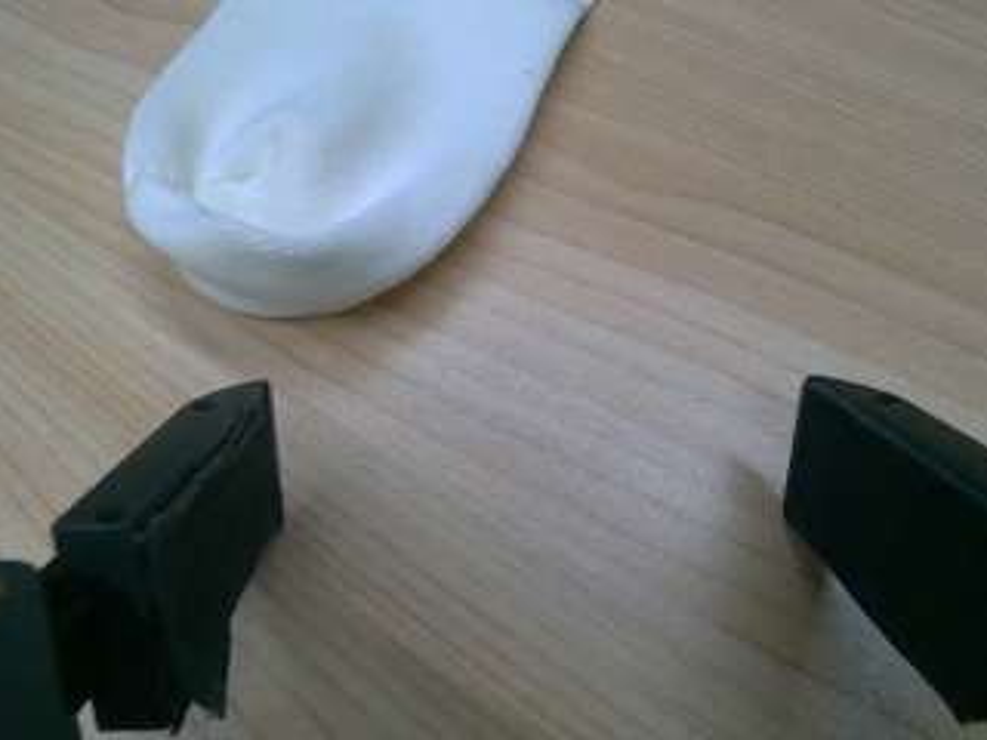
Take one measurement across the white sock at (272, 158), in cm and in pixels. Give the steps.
Actual span ≈ 7.5 cm
Opposite edges: (124, 158), (510, 158)
Apparent span = 510 − 124 = 386 px
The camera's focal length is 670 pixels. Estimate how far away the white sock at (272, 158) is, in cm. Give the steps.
Depth = focal length × actual span / apparent span = 670 × 7.5 / 386 = 13.0 cm
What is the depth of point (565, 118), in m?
0.14
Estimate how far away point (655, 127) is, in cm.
14.4
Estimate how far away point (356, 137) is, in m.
0.13
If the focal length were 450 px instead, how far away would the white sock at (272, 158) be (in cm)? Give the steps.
Depth = focal length × actual span / apparent span = 450 × 7.5 / 386 = 8.7 cm
